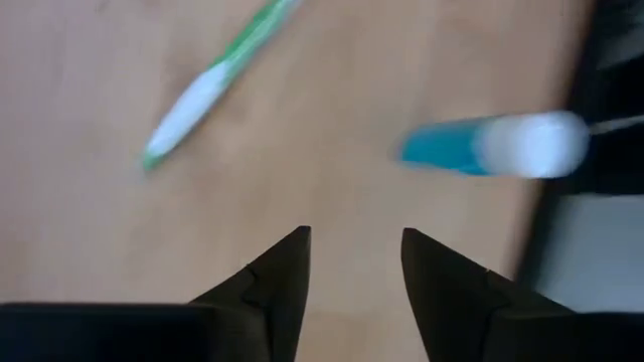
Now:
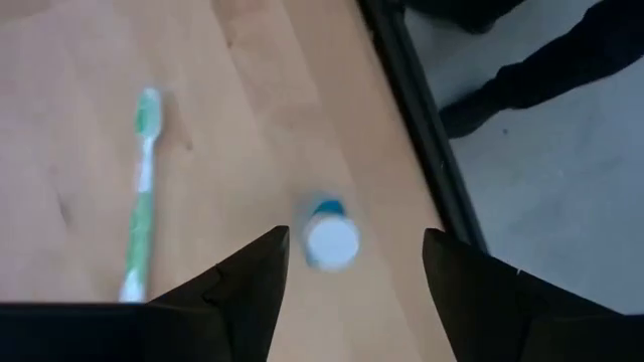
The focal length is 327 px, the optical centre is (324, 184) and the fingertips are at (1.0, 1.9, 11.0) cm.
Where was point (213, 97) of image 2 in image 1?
out of view
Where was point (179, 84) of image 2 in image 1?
out of view
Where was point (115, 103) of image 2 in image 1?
out of view
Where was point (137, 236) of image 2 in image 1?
[249, 34]
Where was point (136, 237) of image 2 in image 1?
[248, 34]
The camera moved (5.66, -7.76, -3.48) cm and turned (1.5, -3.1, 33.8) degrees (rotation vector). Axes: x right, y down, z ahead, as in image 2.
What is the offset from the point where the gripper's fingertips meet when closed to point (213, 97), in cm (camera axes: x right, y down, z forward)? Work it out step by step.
In image 1: out of view, so can't triangulate
Depth ≈ 22.1 cm
Right of the camera = (x - centre x) * depth / focal length = (213 - 324) * 22.1 / 327 = -7.5 cm
Down from the camera = (y - centre y) * depth / focal length = (97 - 184) * 22.1 / 327 = -5.9 cm
Offset = (right, down, depth) - fingertips = (-7.5, -5.9, 22.1) - (1.0, 1.9, 11.0) = (-8.5, -7.8, 11.1) cm
Would closing now pinch that exact spot? no
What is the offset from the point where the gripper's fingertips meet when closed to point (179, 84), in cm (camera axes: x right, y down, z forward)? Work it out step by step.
In image 1: out of view, so can't triangulate
Depth ≈ 21.8 cm
Right of the camera = (x - centre x) * depth / focal length = (179 - 324) * 21.8 / 327 = -9.7 cm
Down from the camera = (y - centre y) * depth / focal length = (84 - 184) * 21.8 / 327 = -6.7 cm
Offset = (right, down, depth) - fingertips = (-9.7, -6.7, 21.8) - (1.0, 1.9, 11.0) = (-10.7, -8.6, 10.8) cm
Would closing now pinch that exact spot? no
